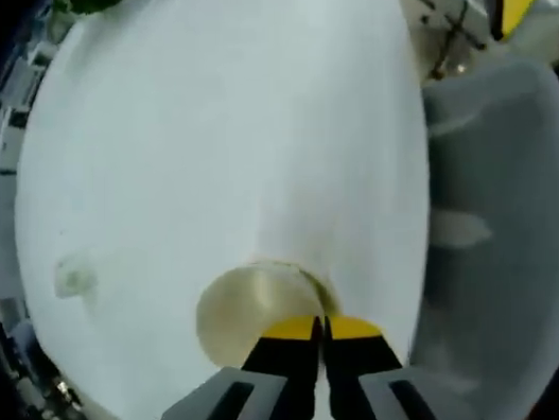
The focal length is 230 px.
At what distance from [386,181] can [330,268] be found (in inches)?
4.01

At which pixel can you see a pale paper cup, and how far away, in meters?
(255, 315), 0.093 meters

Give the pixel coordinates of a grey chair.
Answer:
[502, 224]

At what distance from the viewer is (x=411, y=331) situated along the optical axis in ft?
0.637

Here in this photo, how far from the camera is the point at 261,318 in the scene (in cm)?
9.3

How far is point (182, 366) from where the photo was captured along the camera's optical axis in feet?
0.759

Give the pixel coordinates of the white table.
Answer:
[228, 127]

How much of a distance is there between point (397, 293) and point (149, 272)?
0.285 m

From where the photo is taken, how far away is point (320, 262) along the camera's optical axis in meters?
0.209

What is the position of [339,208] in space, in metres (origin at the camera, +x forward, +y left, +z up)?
(0.208, -0.057, 0.002)

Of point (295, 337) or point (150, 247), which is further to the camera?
point (150, 247)

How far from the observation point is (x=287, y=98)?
0.713 feet

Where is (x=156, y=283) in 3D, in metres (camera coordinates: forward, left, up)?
(0.235, 0.153, -0.086)

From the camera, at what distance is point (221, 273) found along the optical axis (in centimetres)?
22.3

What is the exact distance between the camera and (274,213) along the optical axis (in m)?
0.216

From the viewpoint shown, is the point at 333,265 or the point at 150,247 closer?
the point at 333,265

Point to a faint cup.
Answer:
(72,275)

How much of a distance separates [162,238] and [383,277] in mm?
242

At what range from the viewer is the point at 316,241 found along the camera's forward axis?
0.690ft

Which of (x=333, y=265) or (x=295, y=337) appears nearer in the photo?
(x=295, y=337)

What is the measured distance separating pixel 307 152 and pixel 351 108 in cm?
6.7
